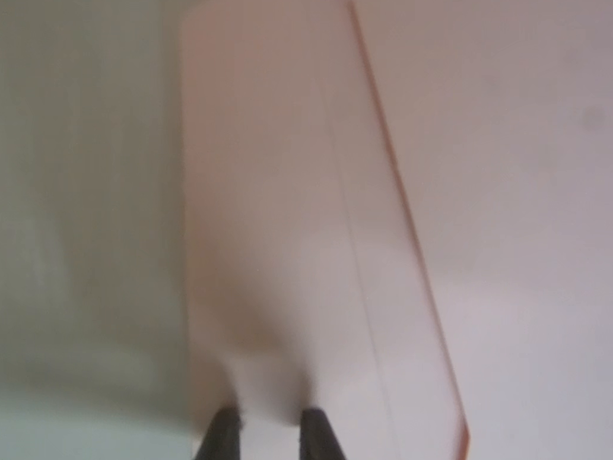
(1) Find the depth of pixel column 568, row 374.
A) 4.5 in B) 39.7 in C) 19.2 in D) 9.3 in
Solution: A) 4.5 in
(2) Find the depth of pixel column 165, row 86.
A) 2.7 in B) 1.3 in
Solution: A) 2.7 in
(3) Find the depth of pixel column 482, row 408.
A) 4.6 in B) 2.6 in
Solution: A) 4.6 in
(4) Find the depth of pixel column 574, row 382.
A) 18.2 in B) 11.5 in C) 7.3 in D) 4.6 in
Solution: D) 4.6 in
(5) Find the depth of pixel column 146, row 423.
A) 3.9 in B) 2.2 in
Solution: A) 3.9 in
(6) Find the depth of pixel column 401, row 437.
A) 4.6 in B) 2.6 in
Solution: A) 4.6 in
